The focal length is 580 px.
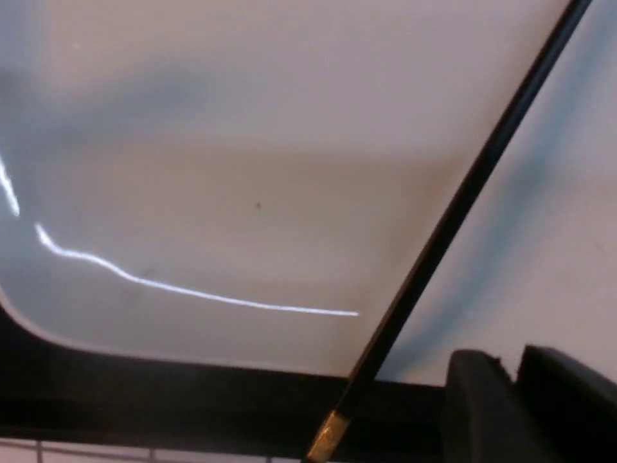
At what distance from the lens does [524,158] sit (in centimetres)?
17.6

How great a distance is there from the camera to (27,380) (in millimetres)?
225

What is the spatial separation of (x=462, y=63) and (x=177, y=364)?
14.2 cm

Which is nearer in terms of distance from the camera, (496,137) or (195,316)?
(496,137)

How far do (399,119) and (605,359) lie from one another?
98 mm

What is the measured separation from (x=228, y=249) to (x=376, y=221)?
0.050 metres

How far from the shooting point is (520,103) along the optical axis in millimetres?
173

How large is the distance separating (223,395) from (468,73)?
0.461 ft

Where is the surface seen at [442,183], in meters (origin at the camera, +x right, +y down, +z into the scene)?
(0.041, -0.015, 0.181)

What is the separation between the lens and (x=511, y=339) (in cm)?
18.9

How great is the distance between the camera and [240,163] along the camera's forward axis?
187 millimetres

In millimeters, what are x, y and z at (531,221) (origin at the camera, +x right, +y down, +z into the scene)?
(68, -3, 181)

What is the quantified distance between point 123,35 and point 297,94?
0.185ft

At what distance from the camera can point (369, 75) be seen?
0.176 metres

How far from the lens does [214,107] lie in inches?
7.20

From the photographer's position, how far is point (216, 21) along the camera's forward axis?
0.176m

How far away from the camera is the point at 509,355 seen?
7.47 inches

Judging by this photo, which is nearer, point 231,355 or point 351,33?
point 351,33

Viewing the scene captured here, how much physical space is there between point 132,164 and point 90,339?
60mm

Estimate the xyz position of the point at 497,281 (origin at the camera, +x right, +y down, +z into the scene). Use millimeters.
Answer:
(60, 16, 187)

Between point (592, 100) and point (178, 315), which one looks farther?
point (178, 315)
